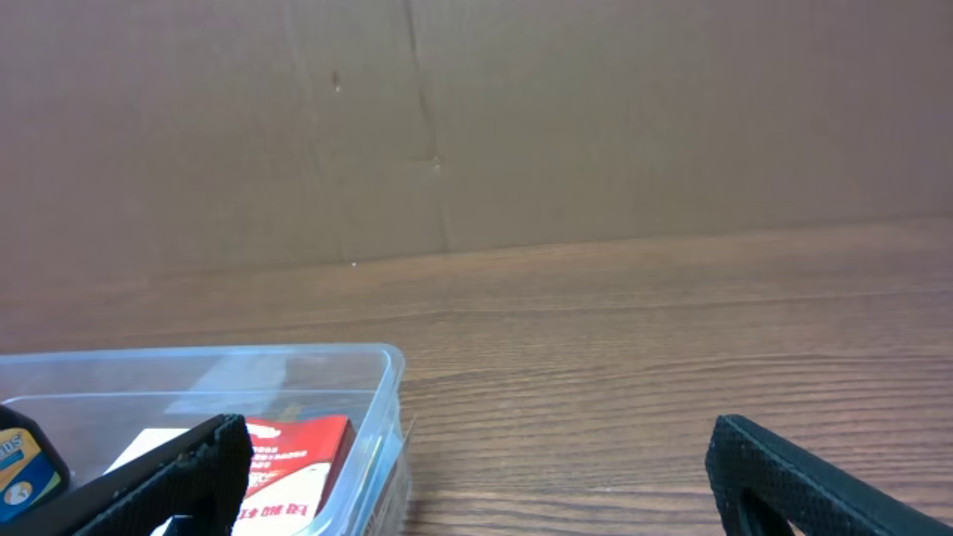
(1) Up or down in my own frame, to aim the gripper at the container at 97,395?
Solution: Down
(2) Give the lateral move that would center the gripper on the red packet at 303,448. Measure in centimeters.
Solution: Left 9.2 centimeters
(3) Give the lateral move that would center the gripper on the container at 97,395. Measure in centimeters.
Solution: Left 26.5 centimeters
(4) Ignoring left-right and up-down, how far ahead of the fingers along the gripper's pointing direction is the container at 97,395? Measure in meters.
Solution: 0.195 meters
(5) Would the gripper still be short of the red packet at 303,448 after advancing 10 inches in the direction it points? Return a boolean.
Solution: False
